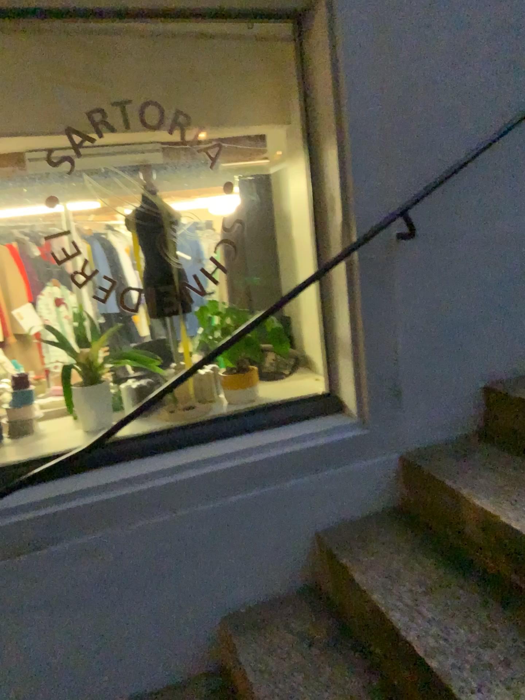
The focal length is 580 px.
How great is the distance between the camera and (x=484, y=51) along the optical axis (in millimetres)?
1758

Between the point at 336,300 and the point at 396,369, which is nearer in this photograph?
the point at 396,369

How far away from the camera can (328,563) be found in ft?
5.80

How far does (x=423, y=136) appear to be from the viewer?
5.69 feet

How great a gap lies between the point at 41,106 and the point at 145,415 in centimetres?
102

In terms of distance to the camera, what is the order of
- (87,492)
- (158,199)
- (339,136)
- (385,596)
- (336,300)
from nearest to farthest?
(385,596)
(87,492)
(339,136)
(158,199)
(336,300)

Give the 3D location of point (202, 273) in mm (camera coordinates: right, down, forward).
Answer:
(-181, -212, 1791)

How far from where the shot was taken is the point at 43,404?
6.60 feet

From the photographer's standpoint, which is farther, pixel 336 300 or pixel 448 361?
pixel 336 300

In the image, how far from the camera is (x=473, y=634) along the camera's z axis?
1294 mm

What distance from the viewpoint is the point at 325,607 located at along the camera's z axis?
173 cm

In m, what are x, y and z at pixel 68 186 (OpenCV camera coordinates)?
(-0.86, -0.70, 2.59)

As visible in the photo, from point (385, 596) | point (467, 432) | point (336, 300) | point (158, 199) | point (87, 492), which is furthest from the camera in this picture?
point (336, 300)

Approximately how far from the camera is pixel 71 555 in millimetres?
1562

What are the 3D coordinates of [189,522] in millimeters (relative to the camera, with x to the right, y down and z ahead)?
(-208, 515, 1663)

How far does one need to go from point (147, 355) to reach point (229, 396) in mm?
319

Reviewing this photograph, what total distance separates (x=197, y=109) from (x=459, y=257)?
1.00 meters

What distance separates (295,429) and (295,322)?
62 centimetres

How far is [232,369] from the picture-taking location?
6.77 feet

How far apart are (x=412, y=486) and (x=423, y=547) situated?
8.6 inches

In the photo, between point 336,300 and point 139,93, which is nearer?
point 139,93

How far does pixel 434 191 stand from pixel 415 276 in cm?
26

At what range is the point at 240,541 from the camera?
5.67ft
